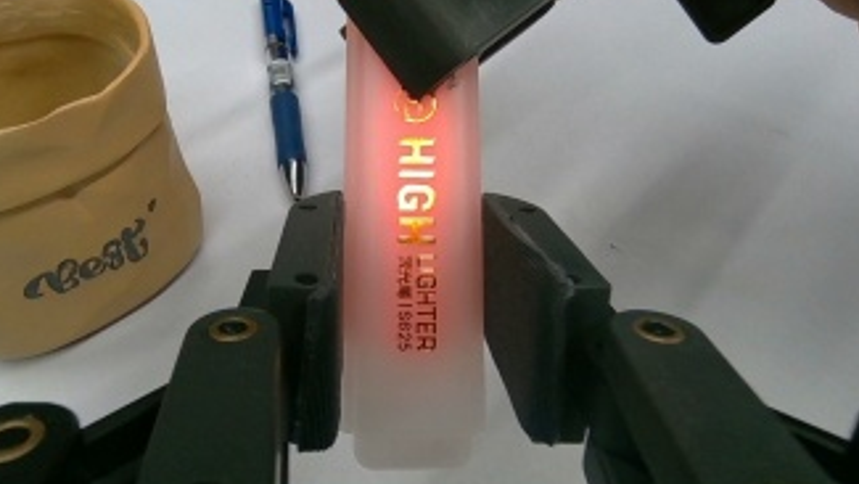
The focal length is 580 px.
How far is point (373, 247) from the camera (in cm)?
9.4
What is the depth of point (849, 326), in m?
0.193
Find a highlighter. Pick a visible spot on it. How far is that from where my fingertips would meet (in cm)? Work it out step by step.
Where the fingertips would meet: at (423, 248), depth ≈ 11.2 cm
Highlighter: at (413, 279), depth ≈ 9.4 cm
Ahead = object depth - fingertip depth = 9.4 - 11.2 = -1.8 cm
Right of the fingertips ≈ -0.3 cm
Down from the fingertips ≈ 0.5 cm
Total distance = √(ahead² + right² + down²) = √((-1.8)² + (-0.3)² + 0.5²) = 1.9 cm
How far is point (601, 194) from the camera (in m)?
0.225
